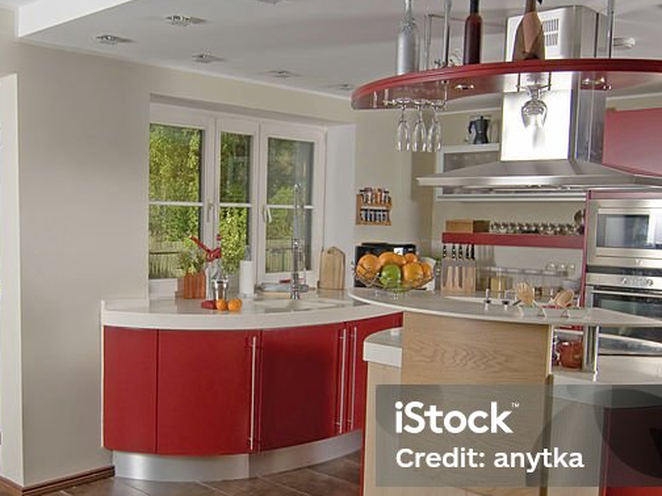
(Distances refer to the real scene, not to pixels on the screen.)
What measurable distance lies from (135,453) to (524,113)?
2.67 m

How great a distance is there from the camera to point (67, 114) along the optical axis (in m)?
3.95

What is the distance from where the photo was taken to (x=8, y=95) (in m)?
3.75

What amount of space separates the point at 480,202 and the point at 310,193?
1417 mm

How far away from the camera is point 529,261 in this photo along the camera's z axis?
609 centimetres

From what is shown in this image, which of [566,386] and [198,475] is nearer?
[566,386]

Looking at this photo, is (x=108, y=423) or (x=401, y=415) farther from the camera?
(x=108, y=423)

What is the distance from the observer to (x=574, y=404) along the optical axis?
9.51ft

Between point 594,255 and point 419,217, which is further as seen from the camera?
point 419,217

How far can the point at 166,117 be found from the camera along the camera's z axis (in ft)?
15.7

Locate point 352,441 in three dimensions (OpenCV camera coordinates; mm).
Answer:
(127, 1229, 4904)

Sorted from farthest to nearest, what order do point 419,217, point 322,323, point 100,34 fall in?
point 419,217 > point 322,323 > point 100,34

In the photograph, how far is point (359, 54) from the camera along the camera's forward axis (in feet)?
13.7

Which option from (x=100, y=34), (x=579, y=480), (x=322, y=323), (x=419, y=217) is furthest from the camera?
(x=419, y=217)

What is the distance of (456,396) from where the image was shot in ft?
10.0

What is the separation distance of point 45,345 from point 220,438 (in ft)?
3.47

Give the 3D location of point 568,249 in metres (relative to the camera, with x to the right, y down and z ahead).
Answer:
(1.71, 0.02, 5.88)

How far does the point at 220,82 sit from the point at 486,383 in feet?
8.79

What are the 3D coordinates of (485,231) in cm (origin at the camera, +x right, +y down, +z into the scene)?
(118, -12, 620)

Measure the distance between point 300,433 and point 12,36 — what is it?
263 centimetres

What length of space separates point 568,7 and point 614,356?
4.58ft

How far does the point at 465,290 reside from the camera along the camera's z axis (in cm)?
476

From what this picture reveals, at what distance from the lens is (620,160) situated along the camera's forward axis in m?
4.96
